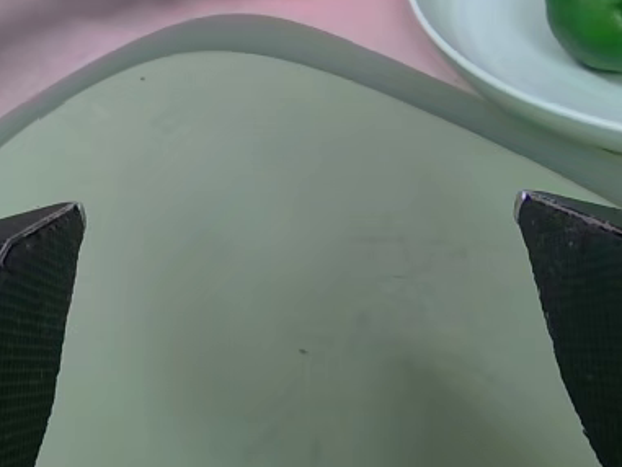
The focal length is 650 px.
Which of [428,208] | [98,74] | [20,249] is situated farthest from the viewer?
[98,74]

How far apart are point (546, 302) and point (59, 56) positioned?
26.0 cm

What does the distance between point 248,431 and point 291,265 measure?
0.167 feet

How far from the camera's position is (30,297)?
7.7cm

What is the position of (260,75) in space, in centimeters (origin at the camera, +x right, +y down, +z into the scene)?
(-2.0, -6.2, 25.0)

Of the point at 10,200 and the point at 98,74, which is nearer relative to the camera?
the point at 10,200

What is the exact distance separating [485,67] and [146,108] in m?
0.128

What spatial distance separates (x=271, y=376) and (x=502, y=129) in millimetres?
109

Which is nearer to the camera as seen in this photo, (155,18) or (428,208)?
(428,208)

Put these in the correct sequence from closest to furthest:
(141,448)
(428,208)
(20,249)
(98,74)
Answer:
(20,249)
(141,448)
(428,208)
(98,74)

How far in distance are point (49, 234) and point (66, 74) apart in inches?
8.71

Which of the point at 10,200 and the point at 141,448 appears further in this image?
the point at 10,200

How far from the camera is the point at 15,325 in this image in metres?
0.072

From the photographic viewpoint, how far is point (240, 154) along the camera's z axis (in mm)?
226

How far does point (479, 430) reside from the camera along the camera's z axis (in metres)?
0.157

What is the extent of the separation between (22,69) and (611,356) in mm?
284

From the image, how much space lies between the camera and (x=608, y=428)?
0.084 metres

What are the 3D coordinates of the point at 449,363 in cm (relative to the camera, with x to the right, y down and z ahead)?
(3.4, 3.2, 16.9)

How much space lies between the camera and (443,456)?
0.506 ft

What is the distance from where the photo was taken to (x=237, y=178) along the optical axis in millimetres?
220

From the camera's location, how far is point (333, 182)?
0.695 feet

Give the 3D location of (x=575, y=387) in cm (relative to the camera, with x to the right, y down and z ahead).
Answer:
(3.5, 2.0, 9.1)

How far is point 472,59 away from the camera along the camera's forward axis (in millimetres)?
233
